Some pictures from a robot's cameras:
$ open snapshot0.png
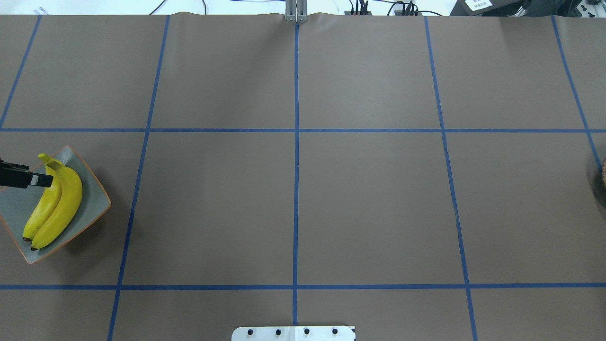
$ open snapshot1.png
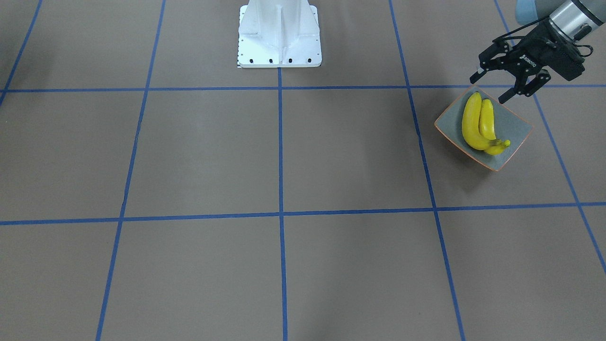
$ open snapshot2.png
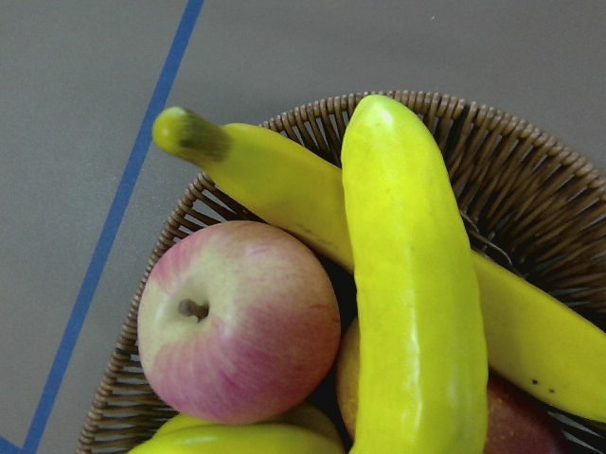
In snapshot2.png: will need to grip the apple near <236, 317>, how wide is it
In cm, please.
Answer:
8.3 cm or so.
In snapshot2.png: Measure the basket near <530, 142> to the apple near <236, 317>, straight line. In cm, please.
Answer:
Roughly 13.5 cm.
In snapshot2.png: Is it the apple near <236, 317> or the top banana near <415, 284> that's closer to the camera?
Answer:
The top banana is closer to the camera.
